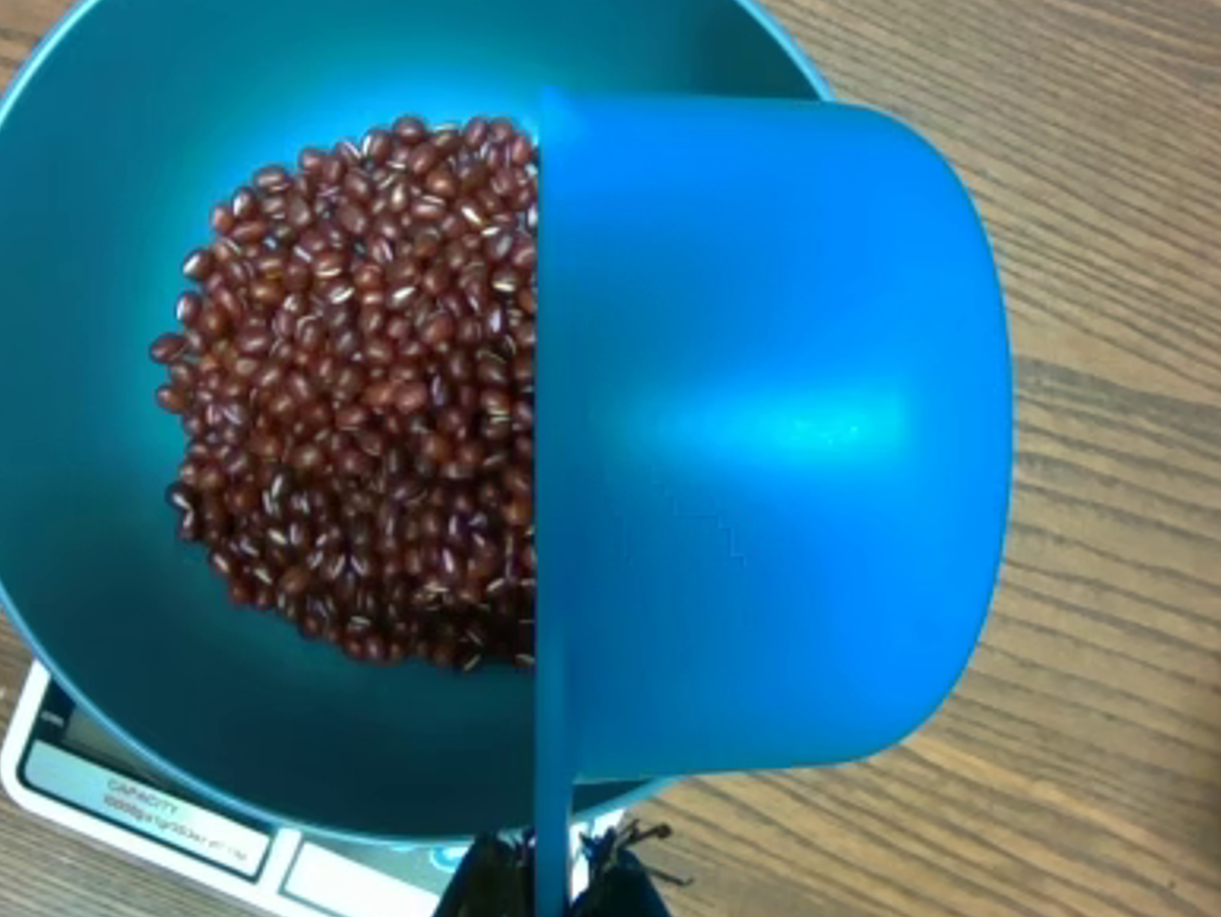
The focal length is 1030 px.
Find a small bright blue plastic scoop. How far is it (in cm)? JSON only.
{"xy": [763, 434], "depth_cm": 9.2}
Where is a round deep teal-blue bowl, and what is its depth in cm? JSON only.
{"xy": [20, 336], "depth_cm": 18.7}
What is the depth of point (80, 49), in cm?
17.1
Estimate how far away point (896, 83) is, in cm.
27.8
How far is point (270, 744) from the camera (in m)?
0.195
